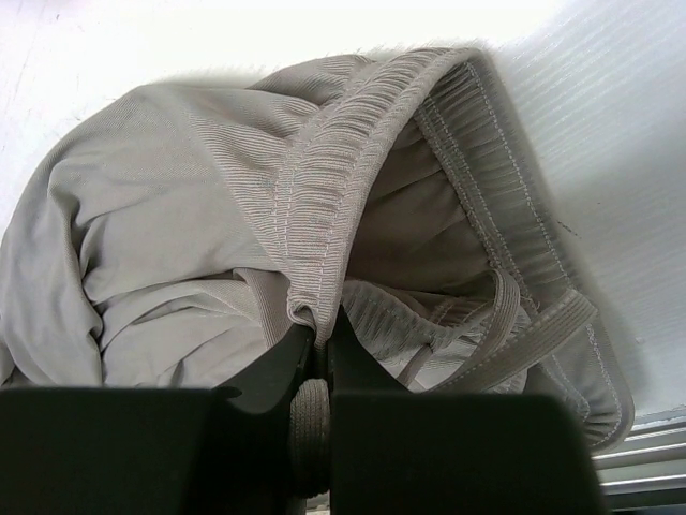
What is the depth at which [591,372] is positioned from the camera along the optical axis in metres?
0.205

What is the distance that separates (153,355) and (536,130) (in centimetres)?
32.7

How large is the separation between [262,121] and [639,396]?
0.237 metres

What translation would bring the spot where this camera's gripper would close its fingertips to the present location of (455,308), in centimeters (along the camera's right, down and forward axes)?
(6.2, 0.6, 6.1)

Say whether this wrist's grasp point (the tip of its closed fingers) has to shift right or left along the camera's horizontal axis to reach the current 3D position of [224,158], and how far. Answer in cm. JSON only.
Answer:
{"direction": "left", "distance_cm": 4.9}

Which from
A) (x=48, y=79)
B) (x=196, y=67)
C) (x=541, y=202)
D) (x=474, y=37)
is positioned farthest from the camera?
(x=48, y=79)

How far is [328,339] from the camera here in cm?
10.8

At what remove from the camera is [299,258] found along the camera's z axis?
0.136 metres

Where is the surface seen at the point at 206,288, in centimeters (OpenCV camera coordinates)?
(-9.2, 1.6, 28.3)

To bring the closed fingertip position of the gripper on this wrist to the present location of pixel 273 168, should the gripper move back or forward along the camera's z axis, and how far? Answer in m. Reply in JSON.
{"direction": "forward", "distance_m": 0.036}

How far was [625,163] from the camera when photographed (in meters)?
0.167

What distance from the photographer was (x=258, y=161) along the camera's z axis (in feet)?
0.624

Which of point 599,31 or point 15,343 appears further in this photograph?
point 15,343

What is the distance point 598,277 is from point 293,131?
0.514ft

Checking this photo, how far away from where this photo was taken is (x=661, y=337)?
19.6cm

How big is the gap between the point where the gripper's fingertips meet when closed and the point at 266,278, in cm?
11.8

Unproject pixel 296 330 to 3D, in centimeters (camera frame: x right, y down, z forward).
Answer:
(-1.3, 1.8, 11.4)

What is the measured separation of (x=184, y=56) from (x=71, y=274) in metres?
0.212

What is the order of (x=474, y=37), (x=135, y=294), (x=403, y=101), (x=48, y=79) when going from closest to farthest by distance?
(x=403, y=101), (x=474, y=37), (x=48, y=79), (x=135, y=294)

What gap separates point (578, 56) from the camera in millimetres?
156

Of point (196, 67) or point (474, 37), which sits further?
point (196, 67)

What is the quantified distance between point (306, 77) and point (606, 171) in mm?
136

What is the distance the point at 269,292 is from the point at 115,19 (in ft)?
0.565

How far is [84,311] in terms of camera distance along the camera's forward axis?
13.92 inches

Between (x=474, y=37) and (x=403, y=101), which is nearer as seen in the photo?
(x=403, y=101)

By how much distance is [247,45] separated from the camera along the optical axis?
204 millimetres

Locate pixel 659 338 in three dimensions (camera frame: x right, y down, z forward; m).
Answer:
(0.150, 0.035, 0.196)
